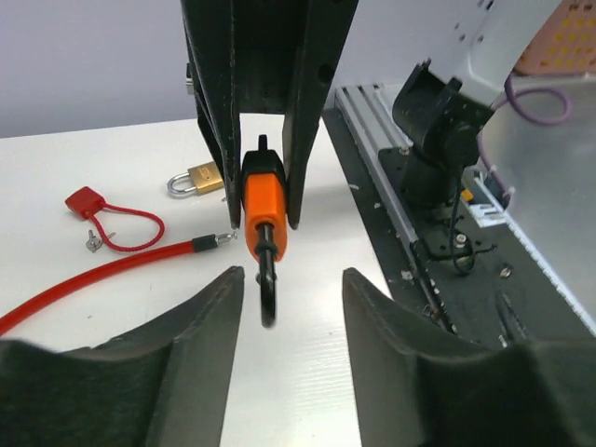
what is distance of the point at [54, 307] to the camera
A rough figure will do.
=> 36 cm.
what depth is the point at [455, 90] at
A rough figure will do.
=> I'd say 32 cm.
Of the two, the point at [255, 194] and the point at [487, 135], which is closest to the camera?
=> The point at [255, 194], it seems.
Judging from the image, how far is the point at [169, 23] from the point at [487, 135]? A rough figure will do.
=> About 52 cm.
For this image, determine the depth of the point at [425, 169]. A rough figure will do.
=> Looks like 40 cm.
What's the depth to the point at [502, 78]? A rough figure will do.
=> Looks like 32 cm.
